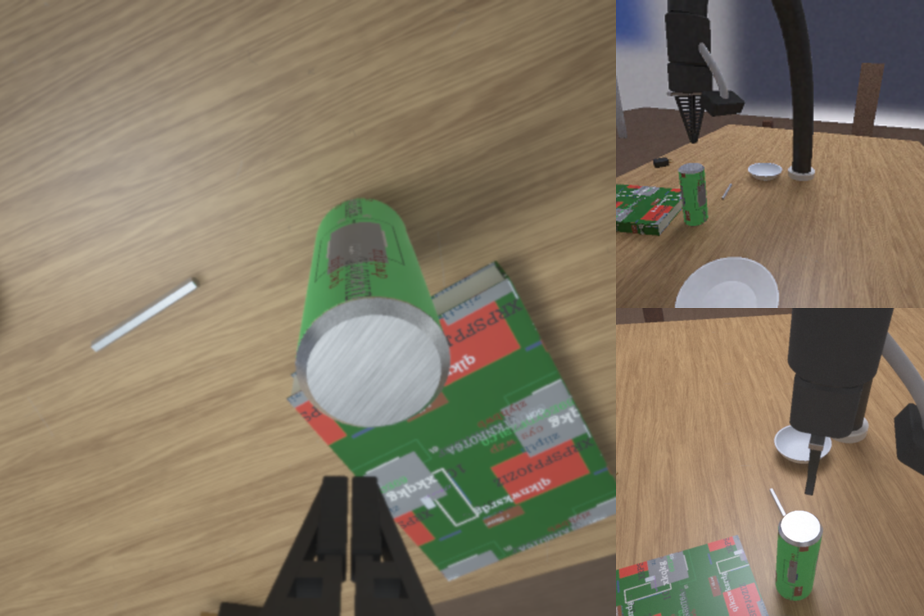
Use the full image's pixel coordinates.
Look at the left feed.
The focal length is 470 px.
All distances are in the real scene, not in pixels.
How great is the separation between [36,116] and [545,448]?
14.09 inches

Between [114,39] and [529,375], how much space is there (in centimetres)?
28.8

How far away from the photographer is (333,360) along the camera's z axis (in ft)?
0.506

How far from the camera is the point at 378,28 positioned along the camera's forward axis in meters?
0.225

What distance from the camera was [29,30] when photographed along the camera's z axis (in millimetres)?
241

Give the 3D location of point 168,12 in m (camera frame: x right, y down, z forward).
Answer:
(-0.064, -0.139, 0.231)

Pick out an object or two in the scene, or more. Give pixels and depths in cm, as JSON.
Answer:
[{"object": "book", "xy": [483, 440], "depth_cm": 30.3}, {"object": "can", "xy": [369, 321], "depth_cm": 14.7}]

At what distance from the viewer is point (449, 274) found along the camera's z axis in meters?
0.279

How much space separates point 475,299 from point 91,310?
0.764ft

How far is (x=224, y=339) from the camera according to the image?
31.2 cm

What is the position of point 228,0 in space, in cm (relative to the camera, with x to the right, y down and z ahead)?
(-3.6, -14.3, 22.6)

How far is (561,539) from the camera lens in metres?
0.382

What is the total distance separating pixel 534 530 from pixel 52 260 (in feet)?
1.245

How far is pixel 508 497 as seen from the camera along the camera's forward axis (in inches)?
12.83

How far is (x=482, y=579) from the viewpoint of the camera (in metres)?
0.411
